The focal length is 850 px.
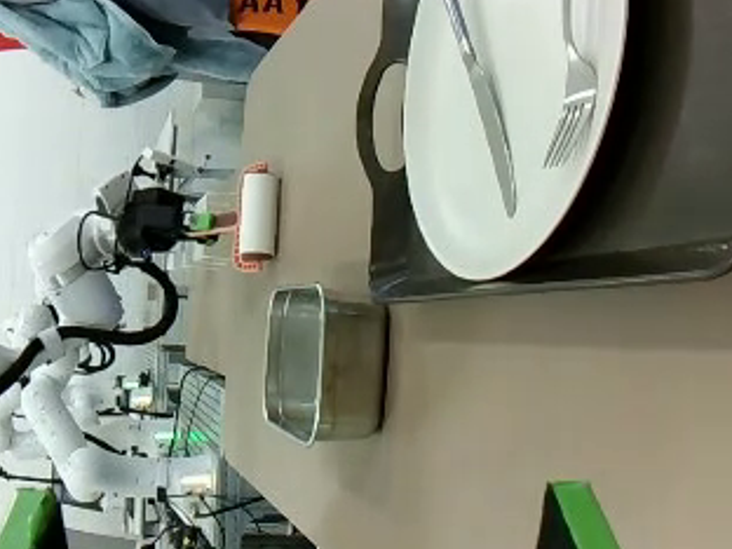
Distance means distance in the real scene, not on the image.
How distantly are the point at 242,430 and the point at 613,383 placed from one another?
0.815 meters

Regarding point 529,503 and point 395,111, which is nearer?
point 529,503

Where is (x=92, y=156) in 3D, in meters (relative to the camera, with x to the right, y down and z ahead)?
(-1.474, -0.644, 4.428)

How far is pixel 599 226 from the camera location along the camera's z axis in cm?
39.9

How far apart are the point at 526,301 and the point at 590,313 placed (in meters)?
0.063

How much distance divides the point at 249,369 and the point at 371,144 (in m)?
0.524

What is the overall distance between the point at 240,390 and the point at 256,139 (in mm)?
356

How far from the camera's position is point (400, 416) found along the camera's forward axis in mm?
622

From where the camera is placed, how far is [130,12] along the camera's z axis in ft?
6.577

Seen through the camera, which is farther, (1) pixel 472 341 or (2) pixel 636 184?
(1) pixel 472 341

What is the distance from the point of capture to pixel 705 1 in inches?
13.05

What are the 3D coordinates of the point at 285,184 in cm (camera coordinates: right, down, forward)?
(-9.6, -10.8, 101.6)

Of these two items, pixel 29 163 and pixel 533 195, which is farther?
pixel 29 163

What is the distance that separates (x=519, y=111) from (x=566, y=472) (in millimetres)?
197

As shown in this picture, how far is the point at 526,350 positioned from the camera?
46.2 cm

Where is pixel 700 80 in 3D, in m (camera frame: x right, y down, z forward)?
(0.141, -0.081, 0.334)

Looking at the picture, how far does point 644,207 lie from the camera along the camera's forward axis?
367 millimetres

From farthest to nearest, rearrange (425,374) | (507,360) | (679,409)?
(425,374) > (507,360) > (679,409)

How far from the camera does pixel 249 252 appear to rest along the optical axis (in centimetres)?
102.3

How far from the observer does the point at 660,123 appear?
14.14 inches

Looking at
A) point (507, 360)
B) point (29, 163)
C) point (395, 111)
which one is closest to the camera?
point (507, 360)

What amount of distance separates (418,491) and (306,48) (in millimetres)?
582

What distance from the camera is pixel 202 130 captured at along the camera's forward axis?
449.4cm
